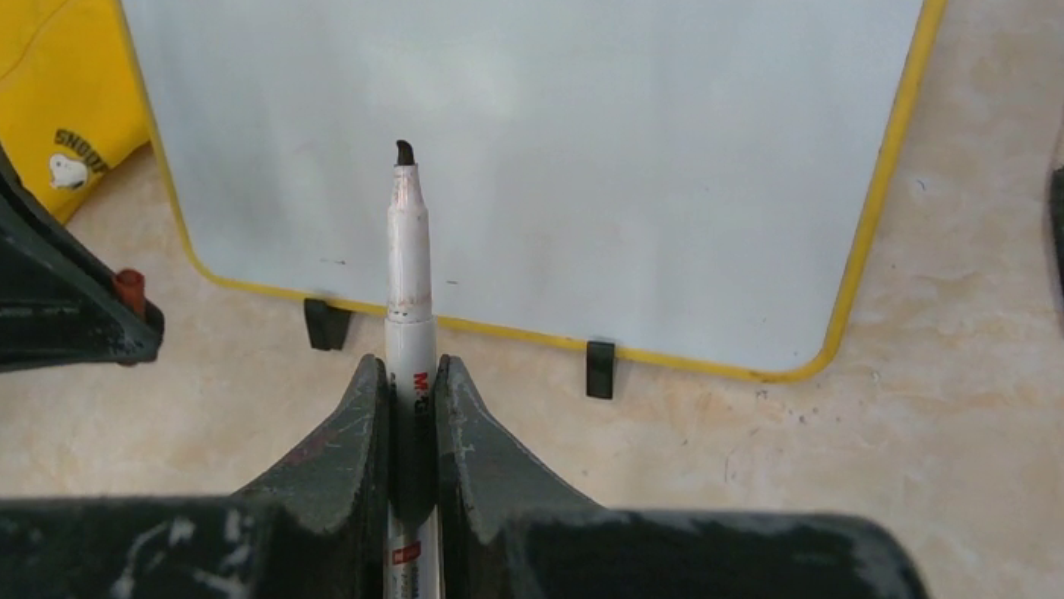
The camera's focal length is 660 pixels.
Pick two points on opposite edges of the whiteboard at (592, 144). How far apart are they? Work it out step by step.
Real size ~ 34.3 cm
Edge pixels: (158, 144), (897, 144)
Apparent size = 897 - 158 = 739 px
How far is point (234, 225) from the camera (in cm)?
37.2
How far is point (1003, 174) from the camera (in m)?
0.327
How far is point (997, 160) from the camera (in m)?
0.330
